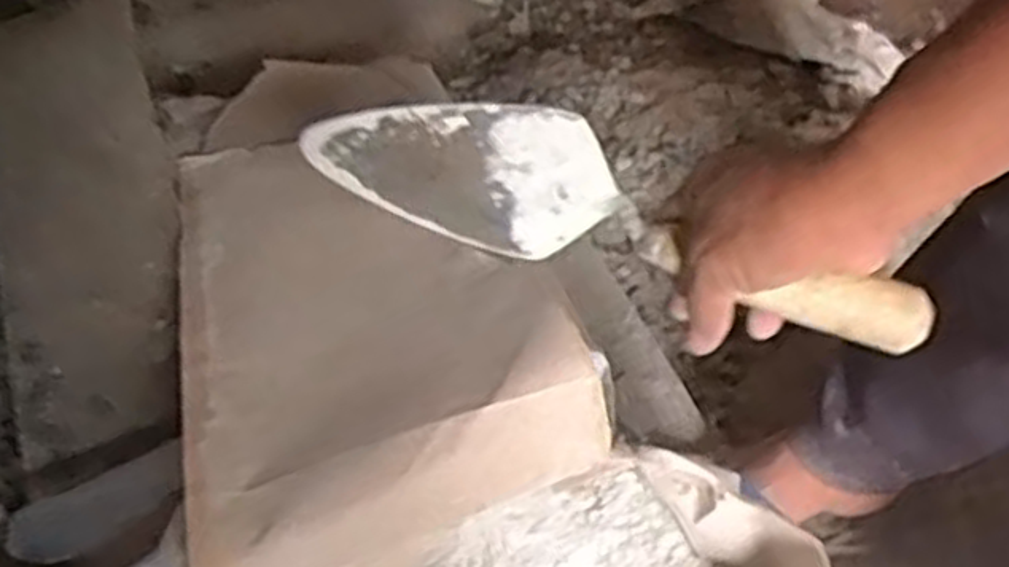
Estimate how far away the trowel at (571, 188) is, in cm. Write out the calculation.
Edges: (299, 140), (931, 300)
Real size ≈ 32.9 cm
Size in the image = sqrt((931 - 299)^2 + (300 - 140)^2) = 652 px
Focal length ≈ 1070 px
Depth = focal length * real size / size in the image = 1070 * 32.9 / 652 = 54.0 cm
